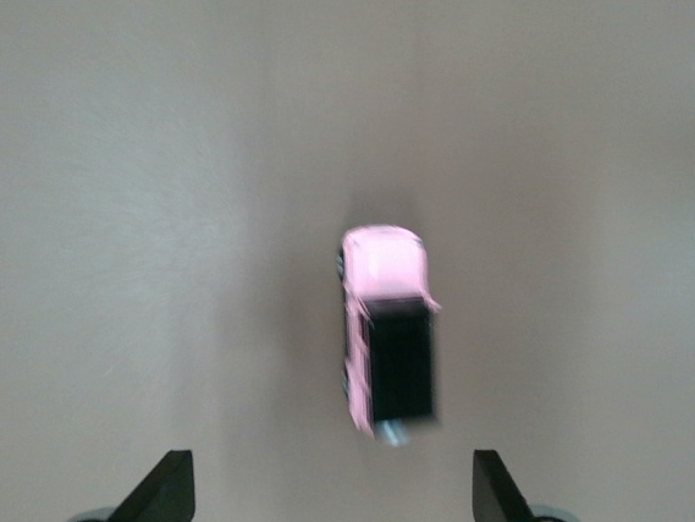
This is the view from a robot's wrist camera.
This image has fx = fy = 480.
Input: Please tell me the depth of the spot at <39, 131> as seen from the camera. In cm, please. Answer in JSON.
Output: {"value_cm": 26.8}
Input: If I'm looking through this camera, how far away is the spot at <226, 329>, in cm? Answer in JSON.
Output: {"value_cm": 28.7}
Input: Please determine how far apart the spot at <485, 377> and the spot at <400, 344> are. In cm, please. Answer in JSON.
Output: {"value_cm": 11.9}
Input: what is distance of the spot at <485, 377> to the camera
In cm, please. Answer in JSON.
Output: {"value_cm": 31.8}
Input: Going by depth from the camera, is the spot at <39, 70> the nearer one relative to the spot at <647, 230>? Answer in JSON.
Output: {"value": true}
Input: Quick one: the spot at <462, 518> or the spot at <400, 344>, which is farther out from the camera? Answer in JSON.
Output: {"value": "spot at <462, 518>"}
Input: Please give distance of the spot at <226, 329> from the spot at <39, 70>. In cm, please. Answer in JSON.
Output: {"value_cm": 17.5}
